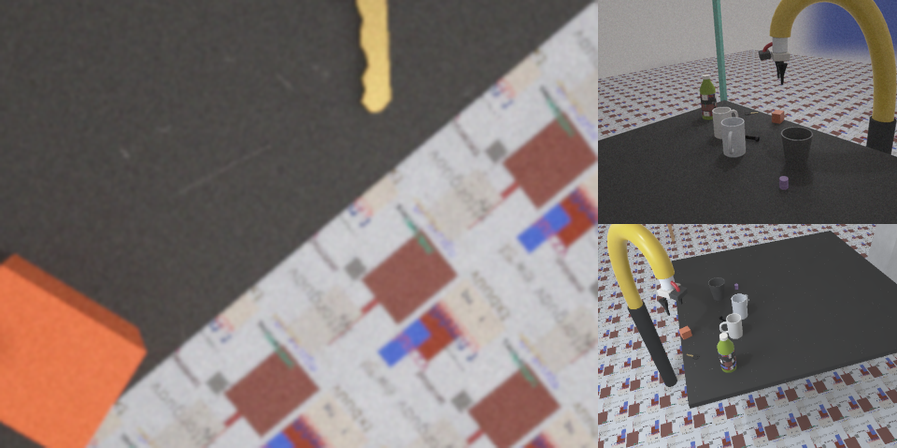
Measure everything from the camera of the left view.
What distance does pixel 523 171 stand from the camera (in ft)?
3.304

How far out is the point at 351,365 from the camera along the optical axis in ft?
3.166

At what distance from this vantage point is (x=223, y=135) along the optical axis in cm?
24.6

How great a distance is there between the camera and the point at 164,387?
0.910 metres
